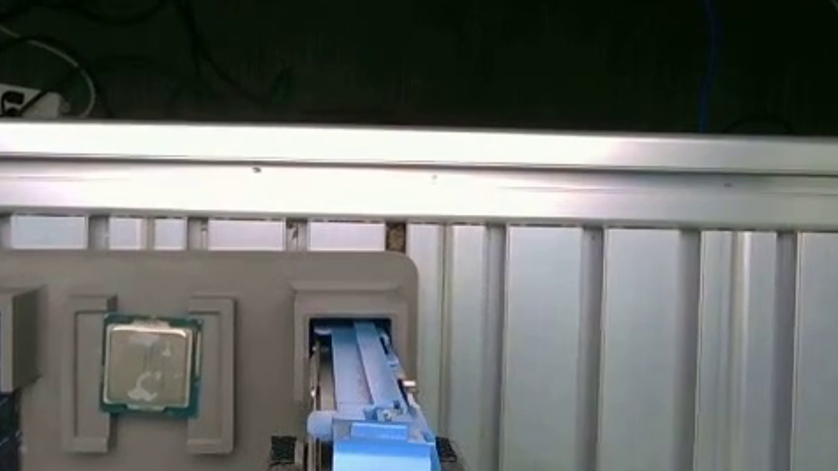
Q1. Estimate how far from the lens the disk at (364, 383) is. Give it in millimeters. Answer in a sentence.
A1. The disk at (364, 383) lies at roughly 181 mm from the camera.

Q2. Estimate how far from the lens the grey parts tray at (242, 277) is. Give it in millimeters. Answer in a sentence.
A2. The grey parts tray at (242, 277) lies at roughly 273 mm from the camera.

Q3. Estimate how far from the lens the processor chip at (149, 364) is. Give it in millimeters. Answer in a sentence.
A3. The processor chip at (149, 364) lies at roughly 260 mm from the camera.

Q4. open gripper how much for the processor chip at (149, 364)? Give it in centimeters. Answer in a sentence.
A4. In reality, the processor chip at (149, 364) is 3.6 cm wide.

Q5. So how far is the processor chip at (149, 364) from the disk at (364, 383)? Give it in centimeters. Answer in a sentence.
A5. The real-world distance between the processor chip at (149, 364) and the disk at (364, 383) is approximately 11.1 cm.

